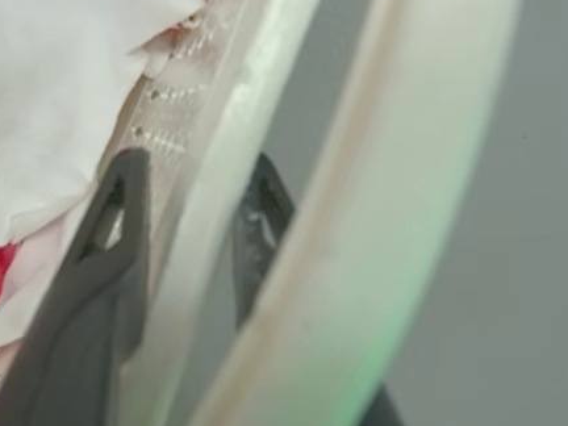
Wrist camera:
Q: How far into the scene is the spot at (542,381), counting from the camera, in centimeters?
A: The camera is separated from the spot at (542,381) by 30.8 centimeters.
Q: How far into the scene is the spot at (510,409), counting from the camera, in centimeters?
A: The camera is separated from the spot at (510,409) by 30.7 centimeters.
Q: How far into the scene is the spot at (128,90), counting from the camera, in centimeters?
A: The camera is separated from the spot at (128,90) by 21.4 centimeters.
